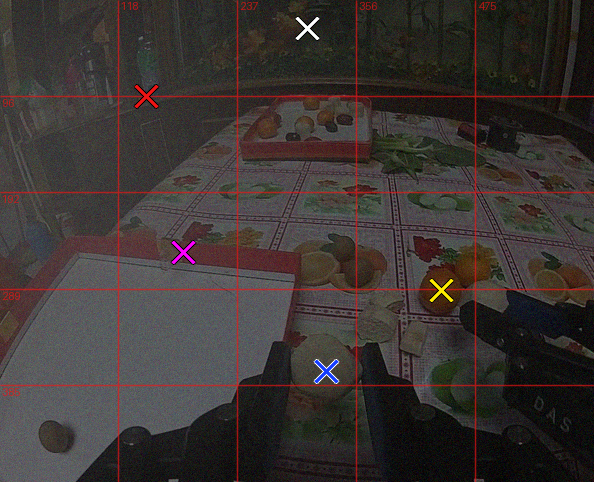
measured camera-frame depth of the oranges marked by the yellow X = 222 mm
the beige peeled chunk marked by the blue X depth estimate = 109 mm
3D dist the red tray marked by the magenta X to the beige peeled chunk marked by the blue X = 202 mm
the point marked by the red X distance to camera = 1297 mm
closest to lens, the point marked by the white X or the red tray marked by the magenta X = The red tray marked by the magenta X
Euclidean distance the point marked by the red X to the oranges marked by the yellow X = 1539 mm
